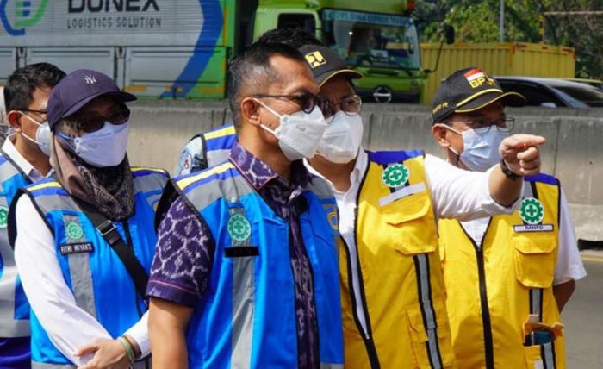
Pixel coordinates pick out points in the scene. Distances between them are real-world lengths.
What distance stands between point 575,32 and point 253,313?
127ft

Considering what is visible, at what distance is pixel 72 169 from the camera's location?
3652mm

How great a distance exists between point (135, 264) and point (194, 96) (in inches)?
809

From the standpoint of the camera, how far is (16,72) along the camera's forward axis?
178 inches

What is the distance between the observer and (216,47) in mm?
23781

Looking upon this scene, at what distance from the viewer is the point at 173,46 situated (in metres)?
24.8

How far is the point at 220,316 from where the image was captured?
9.41ft

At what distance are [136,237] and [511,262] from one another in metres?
1.23

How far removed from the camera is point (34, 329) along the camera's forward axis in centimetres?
348

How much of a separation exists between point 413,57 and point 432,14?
1389 inches

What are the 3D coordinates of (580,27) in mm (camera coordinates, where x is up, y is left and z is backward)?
(5164, -9155, -38781)

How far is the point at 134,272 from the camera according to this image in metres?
3.48

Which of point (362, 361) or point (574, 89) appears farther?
point (574, 89)

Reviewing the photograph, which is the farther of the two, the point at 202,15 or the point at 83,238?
the point at 202,15

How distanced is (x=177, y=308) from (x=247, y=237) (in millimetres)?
241

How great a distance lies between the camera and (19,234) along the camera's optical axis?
3459 mm

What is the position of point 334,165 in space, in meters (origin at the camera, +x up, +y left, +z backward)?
(0.06, -0.10, -3.64)

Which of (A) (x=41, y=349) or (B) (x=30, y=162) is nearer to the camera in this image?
(A) (x=41, y=349)

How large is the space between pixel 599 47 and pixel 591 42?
5246mm

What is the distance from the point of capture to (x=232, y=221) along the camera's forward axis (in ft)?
9.46

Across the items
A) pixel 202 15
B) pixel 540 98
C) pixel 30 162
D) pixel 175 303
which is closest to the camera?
pixel 175 303

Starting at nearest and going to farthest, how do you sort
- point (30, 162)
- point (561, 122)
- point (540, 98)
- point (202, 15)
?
point (30, 162)
point (561, 122)
point (540, 98)
point (202, 15)

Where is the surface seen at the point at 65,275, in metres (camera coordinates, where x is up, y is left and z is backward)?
(-0.26, 0.68, -3.40)
